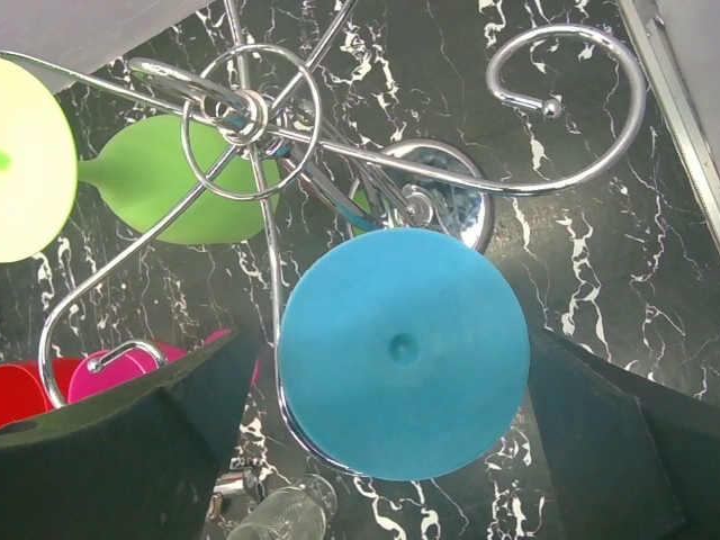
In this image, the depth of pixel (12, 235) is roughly 19.4 cm.
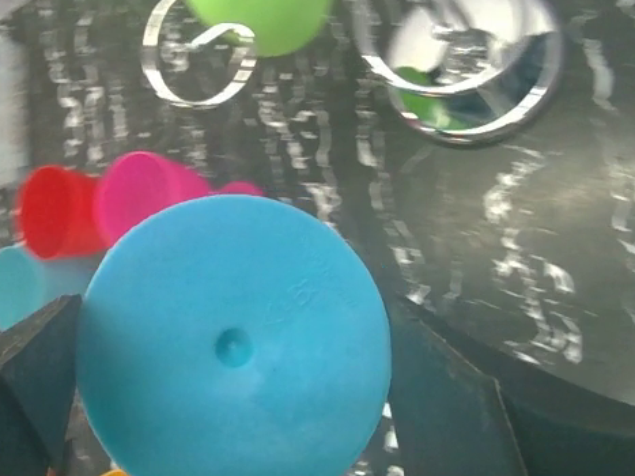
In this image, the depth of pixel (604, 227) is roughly 48.8 cm.
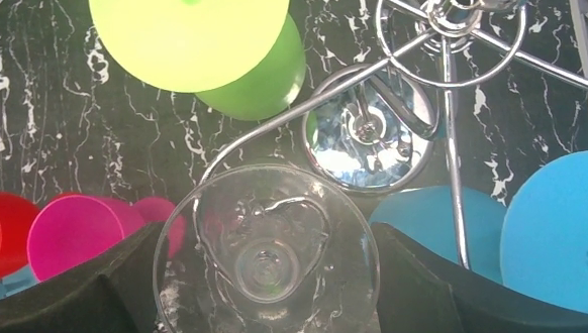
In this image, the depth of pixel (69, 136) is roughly 51.4 cm.
